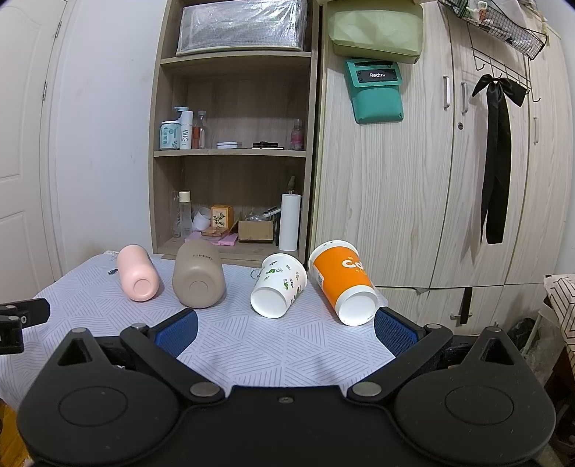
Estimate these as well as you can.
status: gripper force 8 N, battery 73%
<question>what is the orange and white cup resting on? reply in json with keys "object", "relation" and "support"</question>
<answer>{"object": "orange and white cup", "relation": "on", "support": "striped cloth"}</answer>
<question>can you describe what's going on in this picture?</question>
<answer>a black gripper with blue pads is in front of a table covered with a striped cloth, where a few cups are sitting. behind the table there's an open shelf unit with assorted items and some pale wood-grain cabinets with bags and a black ribbon hanging by them.</answer>
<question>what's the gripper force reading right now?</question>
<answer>8 N</answer>
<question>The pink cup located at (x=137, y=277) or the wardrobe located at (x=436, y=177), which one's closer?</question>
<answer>pink cup</answer>
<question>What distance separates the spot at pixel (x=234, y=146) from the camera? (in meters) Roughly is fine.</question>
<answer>0.85</answer>
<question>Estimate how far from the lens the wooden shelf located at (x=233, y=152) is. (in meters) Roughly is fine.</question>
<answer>0.75</answer>
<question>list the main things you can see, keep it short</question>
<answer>cups, striped cloth, shelves, cabinets, hanging bags, black ribbon, door, gripper</answer>
